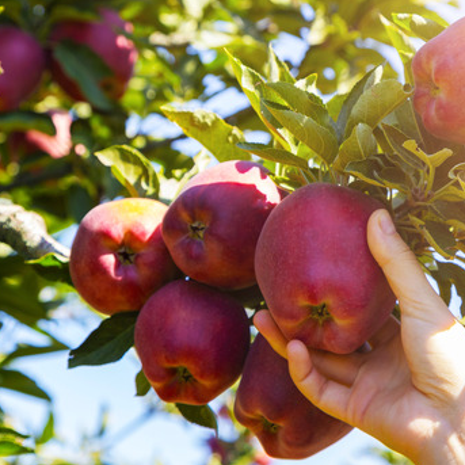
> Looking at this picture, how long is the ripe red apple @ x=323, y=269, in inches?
Roughly 3.3 in.
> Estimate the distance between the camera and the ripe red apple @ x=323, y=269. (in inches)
I'd say 19.7 in.
